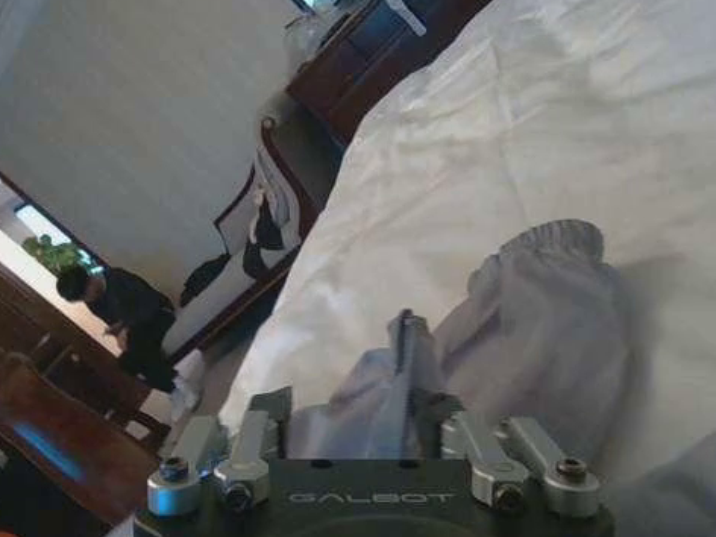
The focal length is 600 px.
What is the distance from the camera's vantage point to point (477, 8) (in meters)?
2.71

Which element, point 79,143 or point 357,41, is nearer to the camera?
point 357,41

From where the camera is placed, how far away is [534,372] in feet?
0.90

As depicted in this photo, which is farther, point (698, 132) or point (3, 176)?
point (3, 176)

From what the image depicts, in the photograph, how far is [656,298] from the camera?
0.27 m

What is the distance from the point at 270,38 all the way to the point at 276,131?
2.621ft

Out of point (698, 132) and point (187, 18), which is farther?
point (187, 18)

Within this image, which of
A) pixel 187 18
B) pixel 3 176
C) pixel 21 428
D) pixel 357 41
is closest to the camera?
pixel 21 428

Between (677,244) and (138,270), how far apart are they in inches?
174.08

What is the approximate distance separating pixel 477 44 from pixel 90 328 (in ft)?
14.77

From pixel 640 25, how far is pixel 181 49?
340.6 centimetres

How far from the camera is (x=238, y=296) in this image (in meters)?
3.38

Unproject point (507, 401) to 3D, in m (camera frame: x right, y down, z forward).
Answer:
(0.069, 0.062, 0.281)

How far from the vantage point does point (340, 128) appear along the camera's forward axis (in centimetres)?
308.5

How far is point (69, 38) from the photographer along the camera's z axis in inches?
139.62

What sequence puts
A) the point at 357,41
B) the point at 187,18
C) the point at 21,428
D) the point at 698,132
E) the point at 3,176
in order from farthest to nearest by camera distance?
the point at 3,176 → the point at 187,18 → the point at 357,41 → the point at 21,428 → the point at 698,132

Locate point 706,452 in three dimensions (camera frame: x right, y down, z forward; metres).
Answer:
(0.095, 0.050, 0.166)

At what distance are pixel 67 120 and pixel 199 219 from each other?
1.08 metres

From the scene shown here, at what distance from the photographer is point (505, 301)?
0.31 meters

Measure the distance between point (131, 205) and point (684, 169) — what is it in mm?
4147

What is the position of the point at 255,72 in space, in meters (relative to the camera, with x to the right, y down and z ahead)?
(-0.609, -1.165, 3.483)

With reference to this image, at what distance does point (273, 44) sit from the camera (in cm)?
338.7

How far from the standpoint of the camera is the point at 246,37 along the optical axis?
338.9 cm
